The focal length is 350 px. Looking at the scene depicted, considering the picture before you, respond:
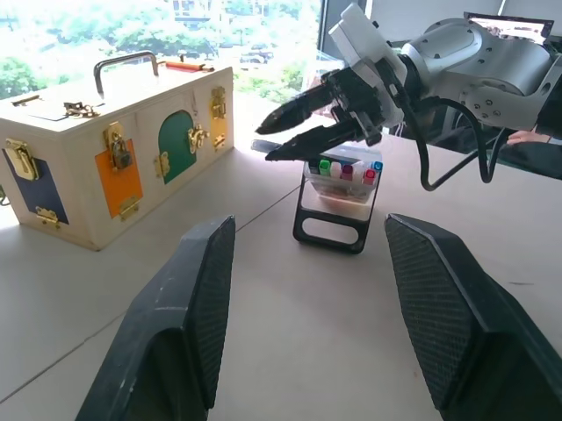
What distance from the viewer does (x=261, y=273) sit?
0.330 m

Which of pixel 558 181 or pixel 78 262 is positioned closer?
pixel 78 262

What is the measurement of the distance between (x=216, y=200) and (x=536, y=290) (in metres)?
0.349

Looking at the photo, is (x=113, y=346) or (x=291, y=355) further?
(x=291, y=355)

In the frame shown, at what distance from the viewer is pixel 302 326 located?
0.914 ft

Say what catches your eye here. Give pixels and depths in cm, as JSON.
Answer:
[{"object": "pen holder", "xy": [336, 197], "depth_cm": 33.6}]

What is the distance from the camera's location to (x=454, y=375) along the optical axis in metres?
0.065

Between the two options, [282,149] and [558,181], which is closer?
[282,149]

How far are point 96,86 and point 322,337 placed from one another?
0.337 m

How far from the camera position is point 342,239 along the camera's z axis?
0.371 metres

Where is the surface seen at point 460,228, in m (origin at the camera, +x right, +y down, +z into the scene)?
(0.207, 0.020, 0.397)

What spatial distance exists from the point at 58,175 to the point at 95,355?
6.32 inches

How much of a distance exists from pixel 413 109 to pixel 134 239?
0.301 metres

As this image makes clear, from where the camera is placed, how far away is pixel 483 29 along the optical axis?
0.928 ft

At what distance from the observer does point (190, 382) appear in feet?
0.211

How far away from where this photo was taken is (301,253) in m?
0.356

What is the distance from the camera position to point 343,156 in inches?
12.41

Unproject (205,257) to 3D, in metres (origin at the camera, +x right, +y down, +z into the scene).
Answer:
(-0.016, 0.010, 0.072)
